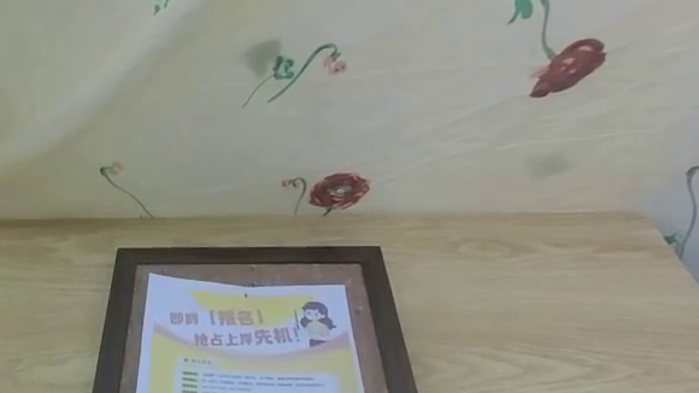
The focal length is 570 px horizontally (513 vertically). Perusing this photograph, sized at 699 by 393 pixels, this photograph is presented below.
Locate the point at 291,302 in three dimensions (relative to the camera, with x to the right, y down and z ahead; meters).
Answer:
(-0.058, 0.124, 0.600)

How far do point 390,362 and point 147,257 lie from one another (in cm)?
28.4

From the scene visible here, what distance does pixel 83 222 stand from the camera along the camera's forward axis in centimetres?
67.5

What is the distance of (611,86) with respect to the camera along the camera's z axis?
2.053 feet

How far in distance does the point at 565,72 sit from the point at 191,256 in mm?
413

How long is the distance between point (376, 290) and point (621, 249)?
0.933 feet

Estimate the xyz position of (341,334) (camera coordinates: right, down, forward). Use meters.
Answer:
(-0.007, 0.154, 0.580)

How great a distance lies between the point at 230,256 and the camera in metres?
0.639

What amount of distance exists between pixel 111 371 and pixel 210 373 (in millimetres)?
97

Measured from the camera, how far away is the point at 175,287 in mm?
571

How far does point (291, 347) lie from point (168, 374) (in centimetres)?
12.5

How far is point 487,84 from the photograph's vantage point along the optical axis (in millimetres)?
612

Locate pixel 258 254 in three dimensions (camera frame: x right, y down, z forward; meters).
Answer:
(-0.100, 0.073, 0.645)

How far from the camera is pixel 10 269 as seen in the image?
1.938 ft

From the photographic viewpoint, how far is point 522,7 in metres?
0.555

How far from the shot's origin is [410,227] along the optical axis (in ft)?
2.404

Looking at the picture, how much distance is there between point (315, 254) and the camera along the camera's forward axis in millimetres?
658
